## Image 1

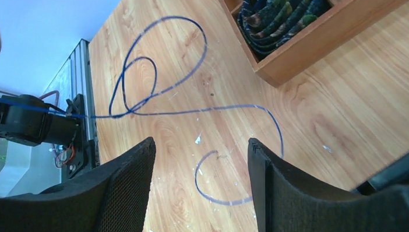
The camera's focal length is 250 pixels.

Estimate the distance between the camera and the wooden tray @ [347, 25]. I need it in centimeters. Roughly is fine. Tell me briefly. Its depth is about 22cm.
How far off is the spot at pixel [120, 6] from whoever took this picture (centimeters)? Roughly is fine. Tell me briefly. Roughly 62cm.
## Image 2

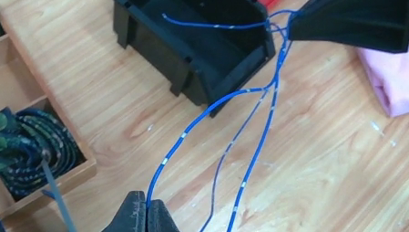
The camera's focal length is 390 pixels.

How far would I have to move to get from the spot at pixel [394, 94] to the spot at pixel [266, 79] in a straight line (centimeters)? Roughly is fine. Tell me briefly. Straight line: 16cm.
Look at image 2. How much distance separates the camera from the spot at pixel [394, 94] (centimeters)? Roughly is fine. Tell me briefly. About 53cm.
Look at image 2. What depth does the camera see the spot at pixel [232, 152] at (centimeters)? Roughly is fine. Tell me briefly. The depth is 47cm.
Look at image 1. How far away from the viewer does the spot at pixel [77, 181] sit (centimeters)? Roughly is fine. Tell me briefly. I'd estimate 8cm.
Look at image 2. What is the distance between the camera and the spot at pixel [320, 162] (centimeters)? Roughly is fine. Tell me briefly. The camera is 50cm from the spot at pixel [320, 162].
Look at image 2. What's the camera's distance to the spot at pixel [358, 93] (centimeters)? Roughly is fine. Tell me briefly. Approximately 55cm.
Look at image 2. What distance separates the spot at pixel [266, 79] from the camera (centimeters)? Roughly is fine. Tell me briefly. Maybe 53cm.
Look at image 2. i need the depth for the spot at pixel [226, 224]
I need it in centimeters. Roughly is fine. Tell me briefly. Around 44cm.
